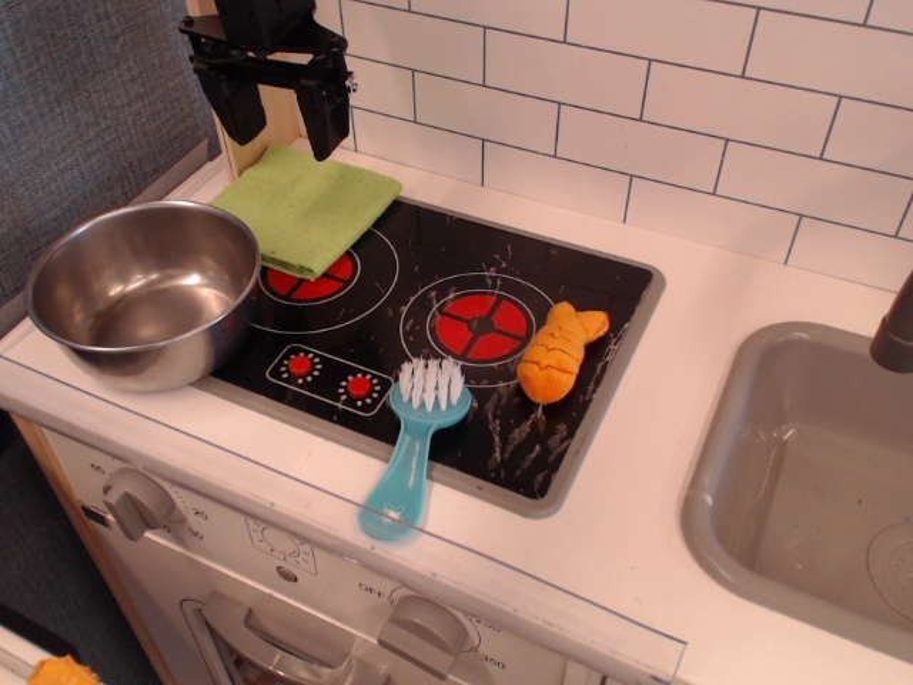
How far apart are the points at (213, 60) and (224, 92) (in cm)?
1.7
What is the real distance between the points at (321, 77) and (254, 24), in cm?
4.1
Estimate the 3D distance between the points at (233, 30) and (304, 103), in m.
0.050
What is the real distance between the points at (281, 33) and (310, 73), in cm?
2.6
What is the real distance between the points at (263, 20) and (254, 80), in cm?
4.5
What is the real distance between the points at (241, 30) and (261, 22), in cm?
1.5
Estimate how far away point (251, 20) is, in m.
0.431
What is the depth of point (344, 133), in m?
0.488
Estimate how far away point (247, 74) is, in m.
0.469
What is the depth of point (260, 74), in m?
0.465
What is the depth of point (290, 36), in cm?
44.4
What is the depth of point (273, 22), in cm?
43.7
